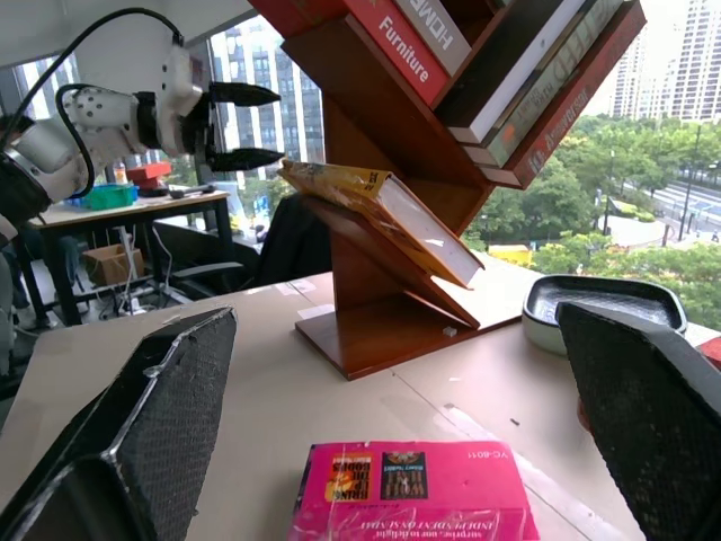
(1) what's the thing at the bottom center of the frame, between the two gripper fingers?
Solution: It's a bright pink book or box with printed text and small pictures on it.
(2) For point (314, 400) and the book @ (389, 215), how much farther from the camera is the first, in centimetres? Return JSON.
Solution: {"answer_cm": 6.9}
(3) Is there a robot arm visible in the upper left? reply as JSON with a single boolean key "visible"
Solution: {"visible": true}
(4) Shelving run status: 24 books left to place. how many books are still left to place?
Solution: There are 24 books left to place.
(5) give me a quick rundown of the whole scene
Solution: A light-colored table holds a slanted brown wooden shelf with several books, plus a few other items, seen between two black gripper fingers. Another robot arm reaches in from the left, with a cluttered workbench behind it. Large windows look out on trees, a road and tall buildings.
